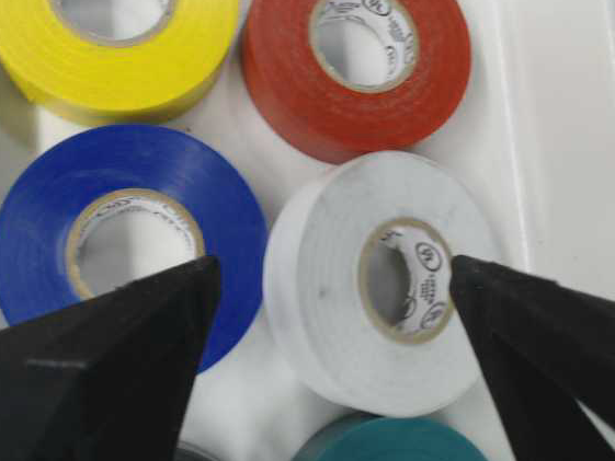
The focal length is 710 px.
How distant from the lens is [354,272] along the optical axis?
20.0cm

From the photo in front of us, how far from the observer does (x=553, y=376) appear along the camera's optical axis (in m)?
0.084

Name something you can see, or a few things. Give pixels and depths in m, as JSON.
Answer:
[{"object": "teal roll", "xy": [390, 452], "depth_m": 0.206}, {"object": "white roll", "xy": [379, 284], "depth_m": 0.230}]

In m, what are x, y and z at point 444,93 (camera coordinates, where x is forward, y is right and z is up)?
(0.227, 0.043, 0.043)

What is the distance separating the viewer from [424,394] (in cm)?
12.4

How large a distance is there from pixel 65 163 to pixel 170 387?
13.0cm

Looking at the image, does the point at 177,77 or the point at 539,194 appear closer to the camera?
the point at 177,77

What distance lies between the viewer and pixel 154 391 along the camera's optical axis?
80 millimetres

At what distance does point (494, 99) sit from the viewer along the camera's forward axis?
25.6 cm

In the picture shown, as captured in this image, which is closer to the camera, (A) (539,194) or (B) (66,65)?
(B) (66,65)

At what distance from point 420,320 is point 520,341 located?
28mm

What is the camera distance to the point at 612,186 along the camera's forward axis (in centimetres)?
25.1

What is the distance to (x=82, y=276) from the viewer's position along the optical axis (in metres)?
0.191

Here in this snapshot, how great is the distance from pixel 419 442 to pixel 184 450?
145mm

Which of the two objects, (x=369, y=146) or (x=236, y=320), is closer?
(x=236, y=320)

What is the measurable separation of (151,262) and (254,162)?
4.6cm

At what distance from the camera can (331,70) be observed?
22.0cm

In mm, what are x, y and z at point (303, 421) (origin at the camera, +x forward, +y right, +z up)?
(220, -1, -59)
